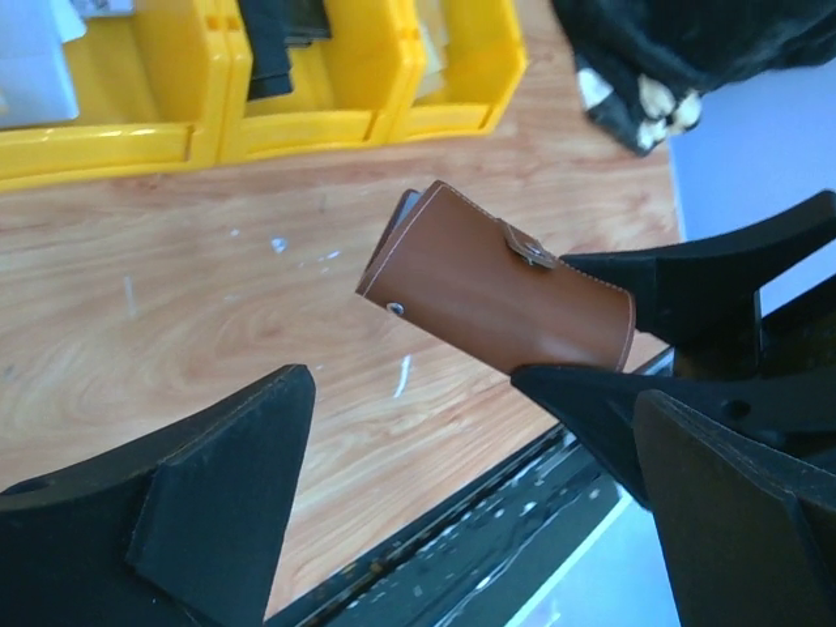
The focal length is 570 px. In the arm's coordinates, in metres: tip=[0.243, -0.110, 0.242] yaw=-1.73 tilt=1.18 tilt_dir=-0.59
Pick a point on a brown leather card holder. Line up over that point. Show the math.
Brown leather card holder: pixel (461, 274)
Where the gripper would land: (171, 382)
Error right in the picture ≈ 0.038 m
Error up in the picture ≈ 0.042 m
Picture right, in the arm's axes = (cos(yaw), sin(yaw)) = (cos(-1.73), sin(-1.73)) = (-0.159, -0.987)
Picture up, in the arm's axes = (-sin(yaw), cos(yaw)) = (0.987, -0.159)
Move = error right · picture right + error up · picture up = 0.038 · (-0.159, -0.987) + 0.042 · (0.987, -0.159) = (0.035, -0.044) m
Goal = tip + move = (0.243, -0.110) + (0.035, -0.044) = (0.278, -0.154) m
Length of the move = √(0.035² + (-0.044)²) = 0.056 m
Lined up already (within 0.02 m)? 0.056 ≥ 0.02, so no
